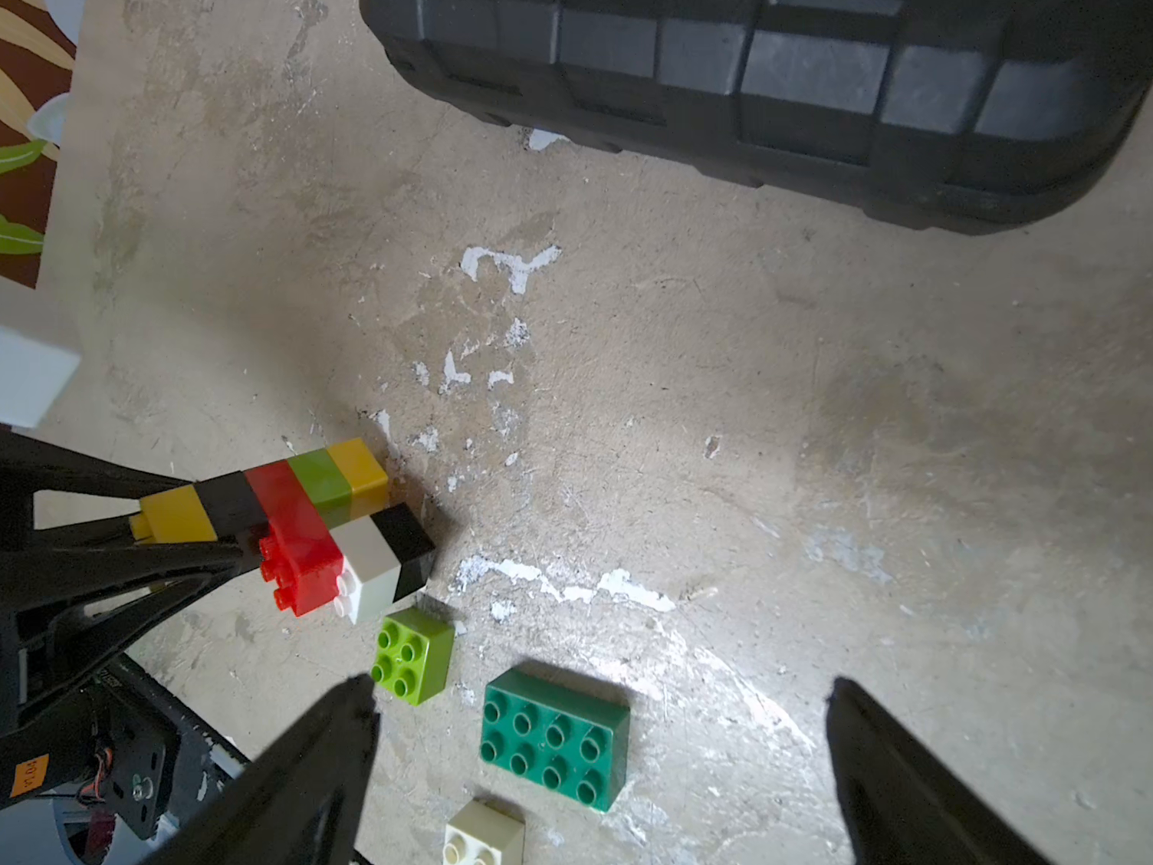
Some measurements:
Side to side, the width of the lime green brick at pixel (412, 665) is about 3.6 centimeters.
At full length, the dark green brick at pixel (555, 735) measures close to 6.5 centimeters.
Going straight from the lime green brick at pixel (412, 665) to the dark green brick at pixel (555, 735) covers 8.2 centimeters.
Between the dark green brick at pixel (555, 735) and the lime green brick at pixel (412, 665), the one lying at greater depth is the lime green brick.
